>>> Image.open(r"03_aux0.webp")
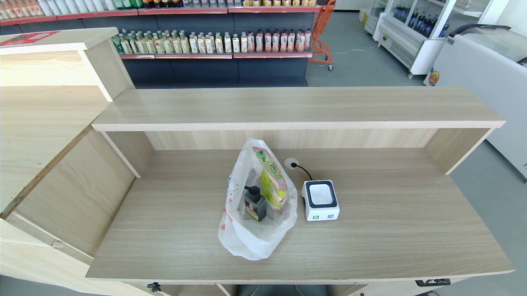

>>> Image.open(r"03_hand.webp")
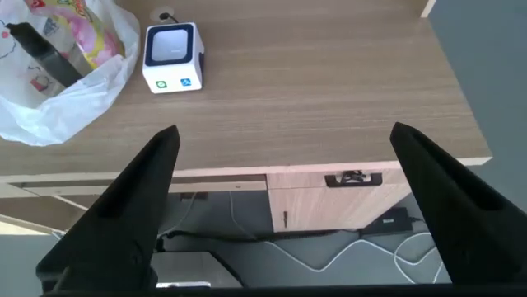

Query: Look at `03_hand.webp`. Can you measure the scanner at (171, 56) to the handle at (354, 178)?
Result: 39.0 centimetres
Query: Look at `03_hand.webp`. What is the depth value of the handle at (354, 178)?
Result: 49.0 centimetres
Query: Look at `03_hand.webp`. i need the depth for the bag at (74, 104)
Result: 42.8 centimetres
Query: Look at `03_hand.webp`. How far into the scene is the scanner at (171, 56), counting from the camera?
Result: 46.4 centimetres
